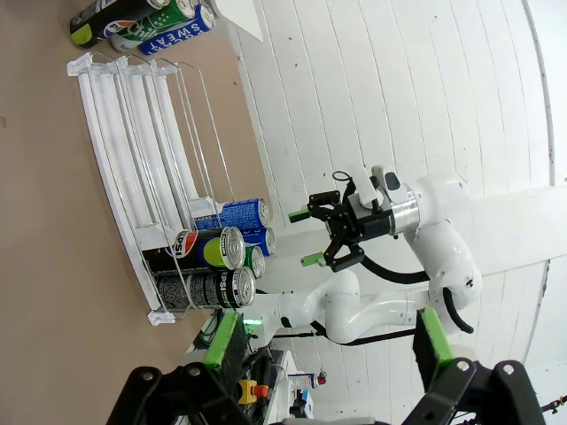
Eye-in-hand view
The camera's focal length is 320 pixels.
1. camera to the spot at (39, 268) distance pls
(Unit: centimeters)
around 26.0 centimeters
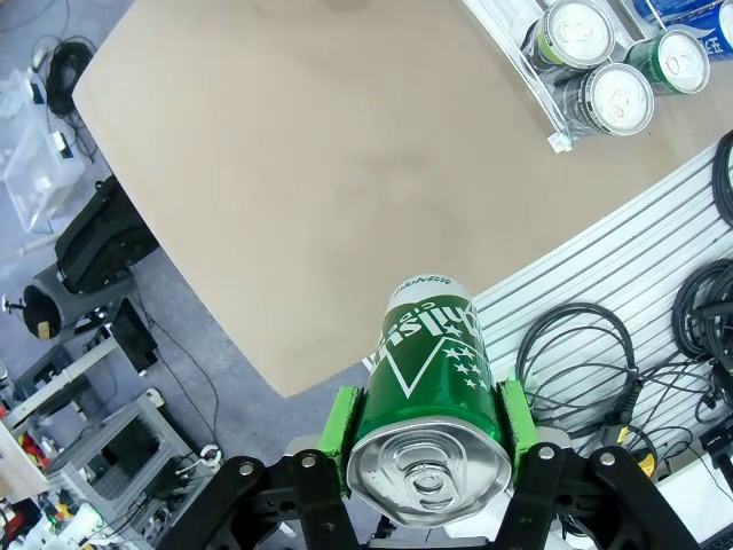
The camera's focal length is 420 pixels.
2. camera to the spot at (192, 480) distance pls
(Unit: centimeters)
around 186.1 centimeters
